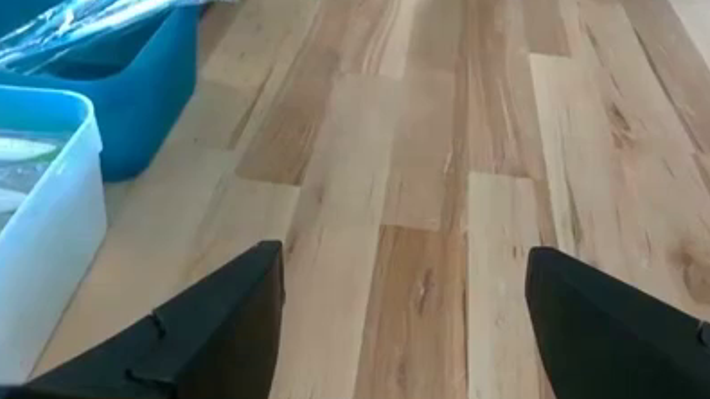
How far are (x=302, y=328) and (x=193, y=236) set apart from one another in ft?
0.24

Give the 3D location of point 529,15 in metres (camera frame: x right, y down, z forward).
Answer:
(0.142, -0.151, 0.471)

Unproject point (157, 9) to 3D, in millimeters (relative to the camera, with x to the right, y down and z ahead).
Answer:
(-107, -102, 310)

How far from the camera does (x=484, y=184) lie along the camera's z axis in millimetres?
317

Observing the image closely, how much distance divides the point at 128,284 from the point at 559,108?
0.28 meters

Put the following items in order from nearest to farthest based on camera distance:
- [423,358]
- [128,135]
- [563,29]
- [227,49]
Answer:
[423,358], [128,135], [227,49], [563,29]

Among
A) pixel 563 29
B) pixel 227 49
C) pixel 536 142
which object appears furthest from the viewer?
pixel 563 29

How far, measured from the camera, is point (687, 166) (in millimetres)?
335

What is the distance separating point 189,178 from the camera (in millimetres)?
309

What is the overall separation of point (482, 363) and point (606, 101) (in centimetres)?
22.6

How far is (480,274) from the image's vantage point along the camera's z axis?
27.1cm

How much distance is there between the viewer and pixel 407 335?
0.807 ft

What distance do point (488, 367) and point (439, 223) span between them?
0.08 m

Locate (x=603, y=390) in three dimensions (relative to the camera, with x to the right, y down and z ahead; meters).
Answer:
(0.034, 0.026, 0.081)

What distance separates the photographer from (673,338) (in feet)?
0.23

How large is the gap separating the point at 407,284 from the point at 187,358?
206mm

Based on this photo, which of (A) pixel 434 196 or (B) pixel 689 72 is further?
(B) pixel 689 72

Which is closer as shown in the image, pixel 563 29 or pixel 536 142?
pixel 536 142

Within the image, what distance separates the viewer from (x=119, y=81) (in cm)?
26.4

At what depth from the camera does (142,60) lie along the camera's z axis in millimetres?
276

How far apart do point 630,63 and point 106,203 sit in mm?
364

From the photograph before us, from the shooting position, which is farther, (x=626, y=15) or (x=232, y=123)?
(x=626, y=15)

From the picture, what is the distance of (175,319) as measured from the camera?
0.244 feet
